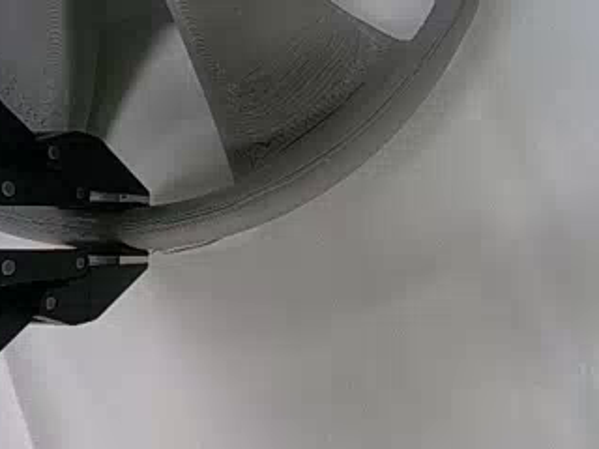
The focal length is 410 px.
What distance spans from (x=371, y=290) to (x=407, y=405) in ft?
0.175

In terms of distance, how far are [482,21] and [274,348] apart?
0.179m

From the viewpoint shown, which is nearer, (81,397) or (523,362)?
(523,362)

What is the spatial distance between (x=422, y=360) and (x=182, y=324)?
0.111 meters

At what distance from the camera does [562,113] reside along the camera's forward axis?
0.587ft

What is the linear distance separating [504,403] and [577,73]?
15.2 cm

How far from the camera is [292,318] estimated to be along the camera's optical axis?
0.185 meters

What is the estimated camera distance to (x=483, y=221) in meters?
0.179

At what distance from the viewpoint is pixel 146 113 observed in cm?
19.0

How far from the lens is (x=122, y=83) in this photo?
18.8 cm

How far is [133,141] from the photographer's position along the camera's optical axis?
0.625 feet

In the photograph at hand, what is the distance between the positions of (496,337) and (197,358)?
0.448 feet

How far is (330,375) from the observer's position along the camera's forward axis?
18.2 centimetres

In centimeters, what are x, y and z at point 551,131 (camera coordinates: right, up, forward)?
(11.4, 4.2, 17.9)

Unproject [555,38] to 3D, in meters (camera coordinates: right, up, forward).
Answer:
(0.117, 0.086, 0.181)

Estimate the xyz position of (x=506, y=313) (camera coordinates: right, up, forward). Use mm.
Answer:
(92, -40, 176)

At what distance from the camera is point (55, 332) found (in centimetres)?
19.9

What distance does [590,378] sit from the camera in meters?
0.172

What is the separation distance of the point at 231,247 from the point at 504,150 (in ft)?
0.436
